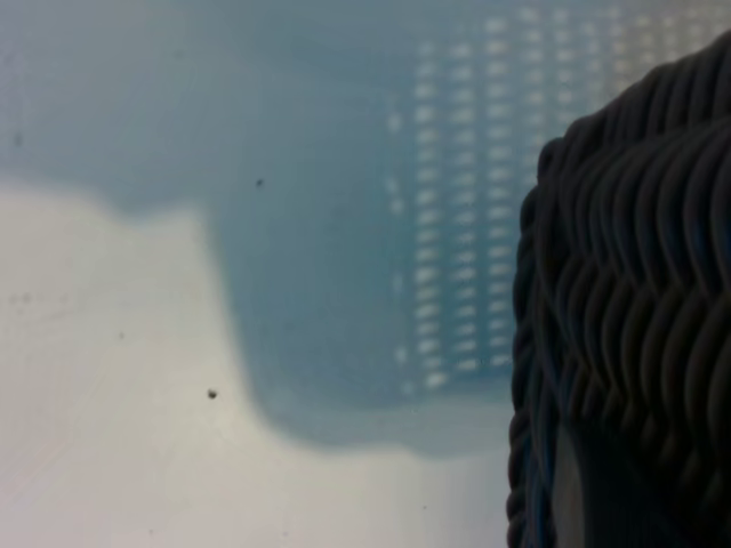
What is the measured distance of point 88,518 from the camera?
0.15 metres

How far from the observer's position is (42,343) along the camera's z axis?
0.474 feet

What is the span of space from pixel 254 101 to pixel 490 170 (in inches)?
2.92

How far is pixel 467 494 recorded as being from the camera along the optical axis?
19.4 centimetres

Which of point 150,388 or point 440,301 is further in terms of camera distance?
point 440,301

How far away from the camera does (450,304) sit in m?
0.18

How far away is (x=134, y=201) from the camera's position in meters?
0.15

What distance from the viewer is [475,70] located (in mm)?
176

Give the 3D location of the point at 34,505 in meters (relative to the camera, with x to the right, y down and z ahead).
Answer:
(-0.084, 0.061, 0.149)

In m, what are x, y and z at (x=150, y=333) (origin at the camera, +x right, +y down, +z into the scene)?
(-0.057, 0.019, 0.152)

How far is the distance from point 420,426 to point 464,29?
4.73 inches

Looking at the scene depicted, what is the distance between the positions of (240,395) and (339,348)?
3.0 centimetres

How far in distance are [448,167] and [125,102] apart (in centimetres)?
8.9

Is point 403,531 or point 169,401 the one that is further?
point 403,531

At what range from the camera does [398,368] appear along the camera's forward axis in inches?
7.13

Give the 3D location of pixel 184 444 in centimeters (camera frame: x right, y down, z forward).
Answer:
(-5.0, 5.0, 16.0)

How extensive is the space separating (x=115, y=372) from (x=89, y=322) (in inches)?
0.57

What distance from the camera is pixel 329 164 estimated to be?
0.537 ft

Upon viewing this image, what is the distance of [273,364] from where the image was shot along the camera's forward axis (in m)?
0.17

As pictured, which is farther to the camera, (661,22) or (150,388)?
(661,22)

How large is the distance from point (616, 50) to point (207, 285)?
14.7 cm
